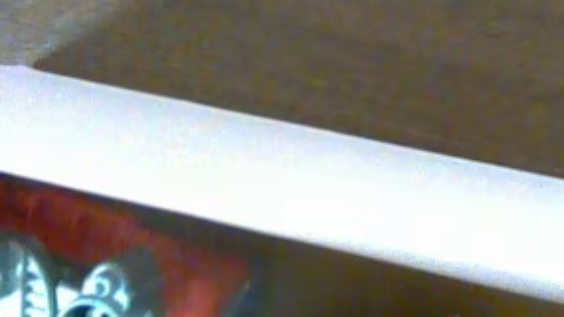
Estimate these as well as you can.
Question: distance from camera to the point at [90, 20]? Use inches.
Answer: approximately 6.9 in

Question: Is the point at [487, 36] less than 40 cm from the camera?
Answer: yes

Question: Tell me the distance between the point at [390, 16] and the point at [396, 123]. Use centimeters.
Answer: approximately 2.6 cm

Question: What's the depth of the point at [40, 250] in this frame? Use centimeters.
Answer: approximately 11.1 cm

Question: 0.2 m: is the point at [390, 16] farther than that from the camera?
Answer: no

